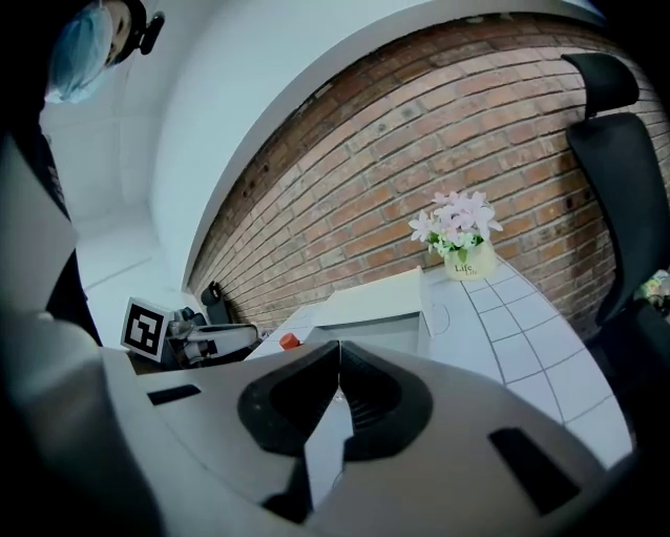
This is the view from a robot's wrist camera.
Pixel (404, 370): more than 8.5 cm from the lens or not?
(1) No (2) Yes
=> (1) No
Find the distance between pixel (301, 147) and the camera.
(1) 29.4 cm (2) 48.1 cm
=> (2) 48.1 cm
Calculate the distance from pixel (301, 130) to pixel (404, 370).
(1) 68.0 cm (2) 101.1 cm
=> (1) 68.0 cm
What's the depth of pixel (319, 319) in this frame?
(1) 35.5 cm (2) 17.6 cm
=> (1) 35.5 cm
distance from camera to pixel (299, 184)?
(1) 54.2 cm (2) 116.0 cm
=> (1) 54.2 cm
Which is closest to the camera between pixel (440, 291) and pixel (470, 242)?
(1) pixel (440, 291) (2) pixel (470, 242)
=> (2) pixel (470, 242)
What depth would a depth sensor at the camera report for pixel (301, 130)?
(1) 23.1 cm (2) 63.4 cm (3) 45.3 cm (4) 32.4 cm
=> (3) 45.3 cm
